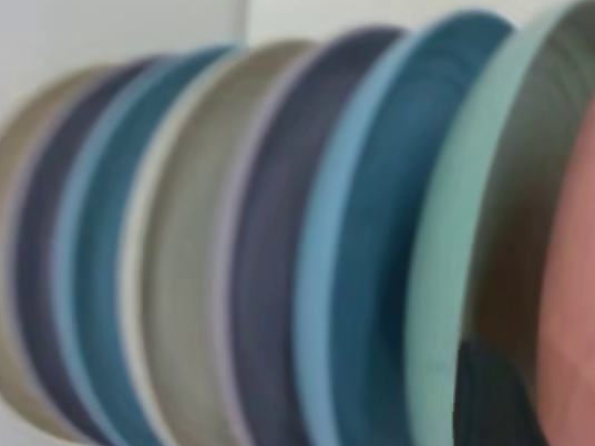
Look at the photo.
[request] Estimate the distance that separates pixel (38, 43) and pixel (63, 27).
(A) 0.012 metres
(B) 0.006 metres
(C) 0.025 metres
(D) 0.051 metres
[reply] (C)
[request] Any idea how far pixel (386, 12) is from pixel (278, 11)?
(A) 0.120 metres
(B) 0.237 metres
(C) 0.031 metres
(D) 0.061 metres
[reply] (A)
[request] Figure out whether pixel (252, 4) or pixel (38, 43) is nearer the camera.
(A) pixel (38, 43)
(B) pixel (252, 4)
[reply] (A)
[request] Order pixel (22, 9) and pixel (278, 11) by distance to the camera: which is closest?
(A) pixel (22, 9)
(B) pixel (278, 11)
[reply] (A)
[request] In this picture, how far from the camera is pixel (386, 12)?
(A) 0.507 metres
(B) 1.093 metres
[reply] (A)
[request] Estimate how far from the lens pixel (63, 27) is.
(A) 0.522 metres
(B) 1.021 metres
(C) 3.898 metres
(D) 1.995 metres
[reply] (A)
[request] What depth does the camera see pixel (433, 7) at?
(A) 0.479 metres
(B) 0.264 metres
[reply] (A)
